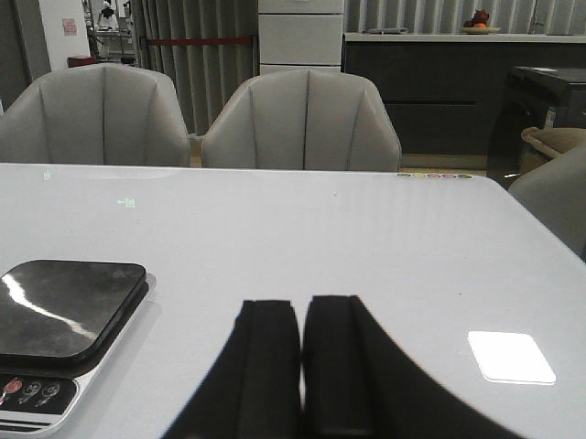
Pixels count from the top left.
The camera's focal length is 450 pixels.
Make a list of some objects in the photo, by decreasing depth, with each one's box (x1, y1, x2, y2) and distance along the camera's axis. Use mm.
- beige armchair: [0, 64, 190, 166]; 1180 mm
- beige armchair: [202, 70, 401, 171]; 1157 mm
- beige armchair: [509, 143, 586, 261]; 725 mm
- white square paper: [468, 331, 556, 385]; 394 mm

